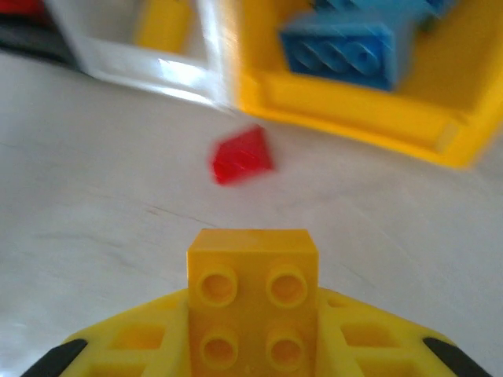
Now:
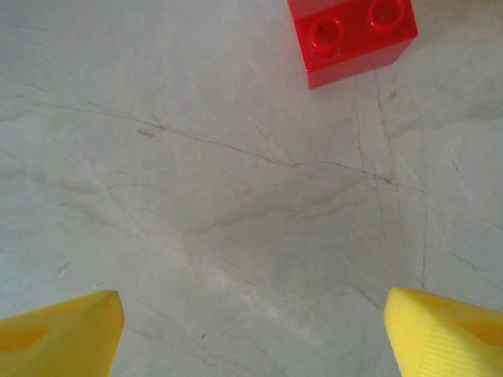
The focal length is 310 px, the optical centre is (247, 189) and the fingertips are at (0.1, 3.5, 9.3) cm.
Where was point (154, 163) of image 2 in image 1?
[156, 229]
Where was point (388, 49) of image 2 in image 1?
[256, 173]
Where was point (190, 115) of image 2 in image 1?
[174, 202]
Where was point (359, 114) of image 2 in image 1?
[259, 200]
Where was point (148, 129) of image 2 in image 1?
[153, 210]
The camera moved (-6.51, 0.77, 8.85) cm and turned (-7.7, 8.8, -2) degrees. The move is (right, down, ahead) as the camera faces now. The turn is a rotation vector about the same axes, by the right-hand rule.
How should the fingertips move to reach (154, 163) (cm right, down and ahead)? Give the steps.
Same point in image 1: (156, 229)
Lens distortion: small
With the camera's turn undone = (156, 229) rotated by (7.7, -8.8, 2) degrees = (102, 184)
Parallax in x = 102 - 154 = -52 px
Pixels from centre = 102 - 247 = -145 px
Depth = (focal length * move right - pixels from centre * move ahead) / parallax = (310 * (-6.51) - (-145) * 8.85) / (-52) = (-2018.1 - (-1283.25)) / (-52) = -734.85 / (-52) = 14.1 cm
Right of the camera = (x - centre x) * depth / focal length = (154 - 247) * 14.1 / 310 = -4.2 cm
Down from the camera = (y - centre y) * depth / focal length = (163 - 189) * 14.1 / 310 = -1.2 cm
From the fingertips = (right, down, depth) - fingertips = (-4.2, -1.2, 14.1) - (0.1, 3.5, 9.3) = (-4.3, -4.7, 4.8) cm
Would closing now pinch that exact spot? no
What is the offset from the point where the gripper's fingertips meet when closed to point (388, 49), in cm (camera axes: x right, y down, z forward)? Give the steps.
Same point in image 1: (256, 173)
Lens distortion: small
With the camera's turn undone = (256, 173) rotated by (7.7, -8.8, 2) degrees = (209, 130)
Parallax in x = 209 - 388 = -179 px
Pixels from centre = 209 - 247 = -38 px
Depth = (focal length * move right - pixels from centre * move ahead) / parallax = (310 * (-6.51) - (-38) * 8.85) / (-179) = (-2018.1 - (-336.3)) / (-179) = -1681.8 / (-179) = 9.4 cm
Right of the camera = (x - centre x) * depth / focal length = (388 - 247) * 9.4 / 310 = 4.3 cm
Down from the camera = (y - centre y) * depth / focal length = (49 - 189) * 9.4 / 310 = -4.2 cm
From the fingertips = (right, down, depth) - fingertips = (4.3, -4.2, 9.4) - (0.1, 3.5, 9.3) = (4.2, -7.7, 0.1) cm
Would closing now pinch that exact spot? no
